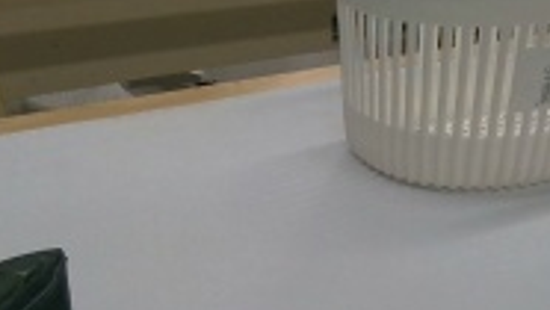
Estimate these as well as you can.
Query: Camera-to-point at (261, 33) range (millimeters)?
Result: Around 1571 millimetres.
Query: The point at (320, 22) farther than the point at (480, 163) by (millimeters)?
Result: Around 1304 millimetres.
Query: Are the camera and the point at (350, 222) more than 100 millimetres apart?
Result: Yes.
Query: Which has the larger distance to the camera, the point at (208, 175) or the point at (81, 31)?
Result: The point at (81, 31).
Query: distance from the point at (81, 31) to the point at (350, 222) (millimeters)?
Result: Around 1251 millimetres.
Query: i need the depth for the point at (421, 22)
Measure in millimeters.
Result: Around 282 millimetres.
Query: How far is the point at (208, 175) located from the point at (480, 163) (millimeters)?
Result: Around 142 millimetres.
